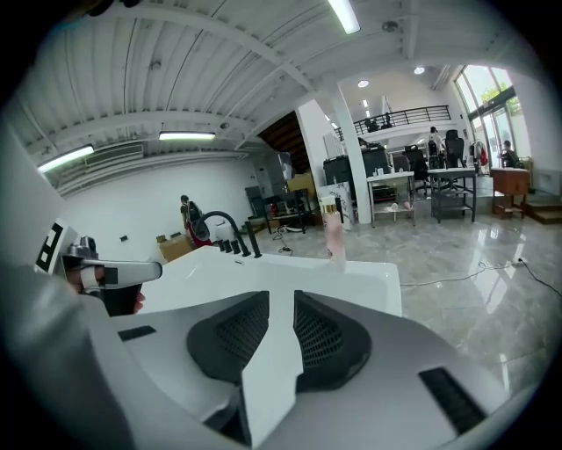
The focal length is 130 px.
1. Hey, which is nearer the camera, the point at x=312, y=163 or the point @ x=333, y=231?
The point @ x=333, y=231 is closer.
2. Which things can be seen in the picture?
Gripper jaws, white tub, black faucet, tables, chairs, ceiling lights, railing, cable
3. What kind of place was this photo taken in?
It was taken in a large indoor workshop-like space with white walls and a shiny grey floor.
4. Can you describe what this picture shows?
A fisheye view past a gripper's dark-padded jaws shows a white tub with a black faucet in a large room with desks, chairs and a railed upper level.
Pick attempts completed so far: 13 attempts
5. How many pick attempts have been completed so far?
13 attempts
